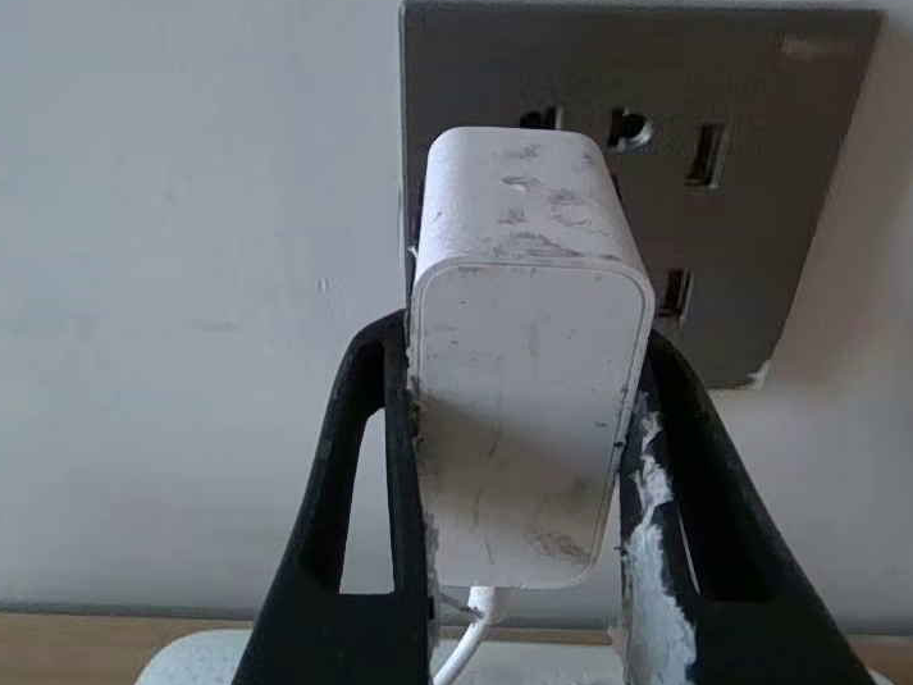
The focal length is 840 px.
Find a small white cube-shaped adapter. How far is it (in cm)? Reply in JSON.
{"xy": [526, 357], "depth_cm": 11.0}
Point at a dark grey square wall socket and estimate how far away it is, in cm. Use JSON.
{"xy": [719, 138], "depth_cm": 17.7}
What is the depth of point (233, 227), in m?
0.204
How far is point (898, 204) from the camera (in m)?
0.201
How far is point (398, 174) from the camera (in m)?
0.192
